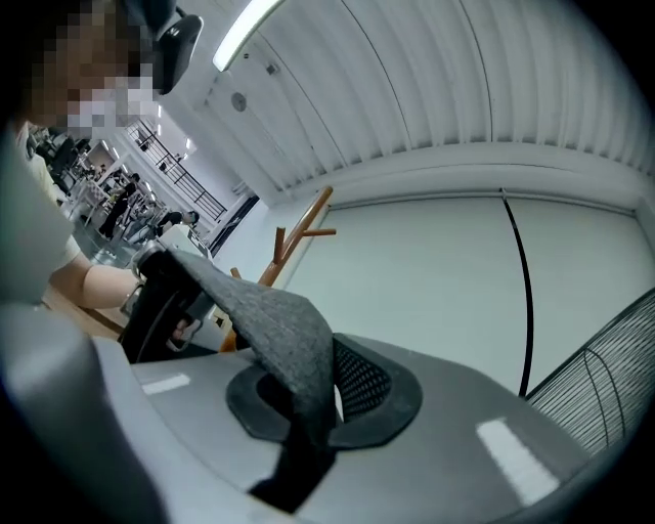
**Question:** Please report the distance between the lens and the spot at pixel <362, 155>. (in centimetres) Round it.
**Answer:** 146 centimetres.

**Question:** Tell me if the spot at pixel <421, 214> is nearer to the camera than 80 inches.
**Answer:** Yes.

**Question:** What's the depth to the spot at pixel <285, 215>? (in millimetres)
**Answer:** 1998 millimetres.

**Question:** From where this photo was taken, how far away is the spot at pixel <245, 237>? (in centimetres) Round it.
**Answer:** 240 centimetres.

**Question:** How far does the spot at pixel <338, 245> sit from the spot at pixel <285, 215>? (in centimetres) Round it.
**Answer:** 100 centimetres.

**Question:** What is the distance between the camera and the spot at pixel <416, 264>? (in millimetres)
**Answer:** 941 millimetres.

